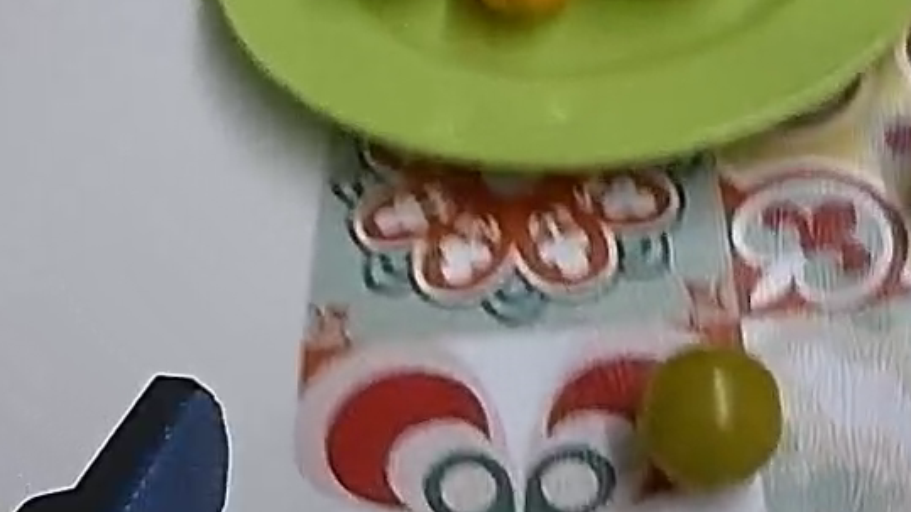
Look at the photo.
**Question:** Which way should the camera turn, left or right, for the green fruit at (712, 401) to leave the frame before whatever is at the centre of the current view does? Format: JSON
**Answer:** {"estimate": "left"}

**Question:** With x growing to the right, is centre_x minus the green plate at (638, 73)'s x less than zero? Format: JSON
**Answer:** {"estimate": "yes"}

